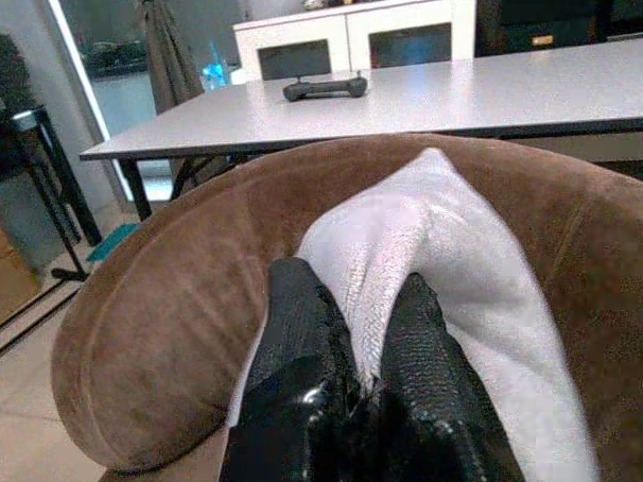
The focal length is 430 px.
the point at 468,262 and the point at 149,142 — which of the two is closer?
the point at 468,262

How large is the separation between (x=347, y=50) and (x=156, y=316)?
1.065 meters

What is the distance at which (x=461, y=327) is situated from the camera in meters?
0.108

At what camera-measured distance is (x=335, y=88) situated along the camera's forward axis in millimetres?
1021

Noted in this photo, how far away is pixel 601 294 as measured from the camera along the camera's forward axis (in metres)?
0.470

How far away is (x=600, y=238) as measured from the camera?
1.599 ft

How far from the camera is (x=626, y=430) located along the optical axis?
435 mm

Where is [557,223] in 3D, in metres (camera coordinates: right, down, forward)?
(0.283, -0.021, 0.520)

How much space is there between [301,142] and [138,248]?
34.0 centimetres

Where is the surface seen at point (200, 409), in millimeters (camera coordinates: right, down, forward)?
(-178, 246, 631)

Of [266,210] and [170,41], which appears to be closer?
[266,210]

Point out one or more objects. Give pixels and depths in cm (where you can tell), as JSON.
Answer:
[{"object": "dark controller", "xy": [324, 88], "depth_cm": 103.1}, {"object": "white tabletop", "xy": [485, 92]}]

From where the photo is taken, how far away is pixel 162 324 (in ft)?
1.947

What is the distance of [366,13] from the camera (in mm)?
1274

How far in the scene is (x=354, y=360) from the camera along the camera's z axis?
0.062 m

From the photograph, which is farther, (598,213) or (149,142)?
(149,142)

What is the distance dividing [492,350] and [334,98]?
1.000m

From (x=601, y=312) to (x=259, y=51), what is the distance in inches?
49.58
